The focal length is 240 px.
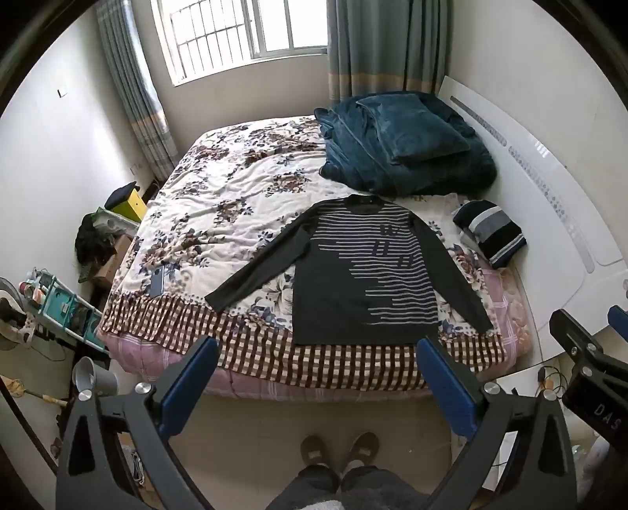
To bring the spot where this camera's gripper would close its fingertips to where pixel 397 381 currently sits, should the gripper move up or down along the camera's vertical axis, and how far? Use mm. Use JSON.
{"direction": "down", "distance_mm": 258}

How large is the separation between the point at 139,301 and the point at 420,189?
1.153 meters

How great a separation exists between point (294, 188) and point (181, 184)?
2.138 ft

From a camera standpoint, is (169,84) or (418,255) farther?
(169,84)

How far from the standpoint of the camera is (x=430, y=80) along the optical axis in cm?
113.7

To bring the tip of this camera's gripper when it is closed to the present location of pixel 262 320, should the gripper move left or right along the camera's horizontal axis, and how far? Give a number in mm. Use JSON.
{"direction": "left", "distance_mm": 145}

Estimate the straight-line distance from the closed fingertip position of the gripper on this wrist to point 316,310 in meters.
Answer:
0.527

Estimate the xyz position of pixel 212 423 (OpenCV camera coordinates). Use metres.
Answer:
(-0.433, 0.670, 0.800)

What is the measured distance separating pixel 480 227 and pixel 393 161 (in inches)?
16.36

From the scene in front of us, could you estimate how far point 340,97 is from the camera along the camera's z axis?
1.348 metres

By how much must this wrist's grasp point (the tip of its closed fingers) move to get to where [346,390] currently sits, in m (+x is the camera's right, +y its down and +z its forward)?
(0.081, 0.286, 0.433)

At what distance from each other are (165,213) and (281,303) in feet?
2.517

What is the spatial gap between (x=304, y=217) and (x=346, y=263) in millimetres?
237

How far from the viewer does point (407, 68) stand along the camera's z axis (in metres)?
1.105

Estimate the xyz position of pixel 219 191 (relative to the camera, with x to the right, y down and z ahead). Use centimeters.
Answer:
(-42.7, -33.5, 99.4)

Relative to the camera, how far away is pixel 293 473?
0.682 meters

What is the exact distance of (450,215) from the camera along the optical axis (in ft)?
2.749

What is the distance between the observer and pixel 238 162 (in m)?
1.122

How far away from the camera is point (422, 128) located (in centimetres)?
80.6

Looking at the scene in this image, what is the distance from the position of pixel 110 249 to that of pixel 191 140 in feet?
3.773

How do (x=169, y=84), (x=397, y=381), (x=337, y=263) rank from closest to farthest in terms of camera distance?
1. (x=397, y=381)
2. (x=337, y=263)
3. (x=169, y=84)

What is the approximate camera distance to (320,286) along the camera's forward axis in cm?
69.3

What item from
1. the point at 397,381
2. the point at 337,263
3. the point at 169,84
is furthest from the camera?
the point at 169,84

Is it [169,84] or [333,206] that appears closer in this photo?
[333,206]

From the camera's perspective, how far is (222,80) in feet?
4.269

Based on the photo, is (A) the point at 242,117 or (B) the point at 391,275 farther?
(A) the point at 242,117

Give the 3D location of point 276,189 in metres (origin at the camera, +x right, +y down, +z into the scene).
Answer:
(-0.161, -0.318, 0.966)
